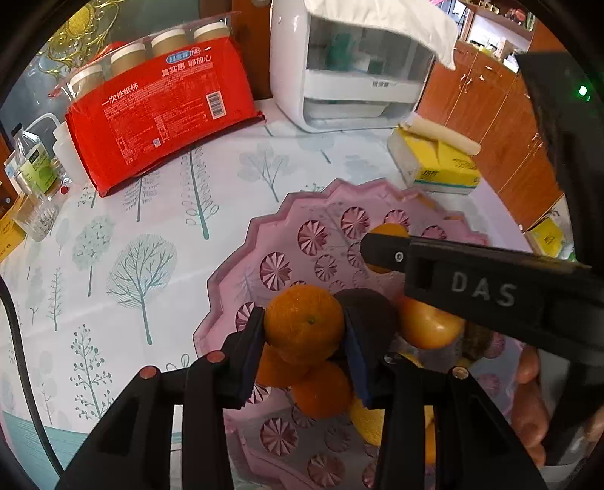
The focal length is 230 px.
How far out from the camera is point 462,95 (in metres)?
1.11

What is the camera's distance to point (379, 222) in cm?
20.9

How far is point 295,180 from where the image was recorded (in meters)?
0.28

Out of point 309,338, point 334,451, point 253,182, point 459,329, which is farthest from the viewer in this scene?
point 253,182

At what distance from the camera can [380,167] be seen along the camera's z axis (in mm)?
313

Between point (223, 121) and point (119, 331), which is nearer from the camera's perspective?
point (119, 331)

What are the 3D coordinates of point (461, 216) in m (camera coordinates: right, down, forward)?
(0.158, -0.039, 0.187)

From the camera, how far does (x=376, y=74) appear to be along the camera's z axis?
25.5 cm

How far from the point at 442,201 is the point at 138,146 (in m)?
0.44

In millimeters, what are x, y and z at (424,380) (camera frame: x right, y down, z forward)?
(45, 45, 67)

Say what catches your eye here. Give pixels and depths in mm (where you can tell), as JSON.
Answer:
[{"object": "mandarin", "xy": [302, 325], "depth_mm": 96}, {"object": "glass", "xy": [39, 220]}, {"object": "pink scalloped fruit tray", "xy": [279, 230], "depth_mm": 175}, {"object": "apple", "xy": [429, 326], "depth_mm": 150}, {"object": "white dish cabinet", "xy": [351, 71], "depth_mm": 243}]

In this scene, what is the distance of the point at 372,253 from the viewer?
0.401 ft

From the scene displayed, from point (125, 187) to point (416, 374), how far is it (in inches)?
15.47

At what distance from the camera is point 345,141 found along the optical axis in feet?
1.10

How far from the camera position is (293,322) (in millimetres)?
96

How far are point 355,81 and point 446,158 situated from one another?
0.17 m

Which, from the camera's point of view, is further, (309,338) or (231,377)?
(309,338)

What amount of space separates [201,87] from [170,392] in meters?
0.35
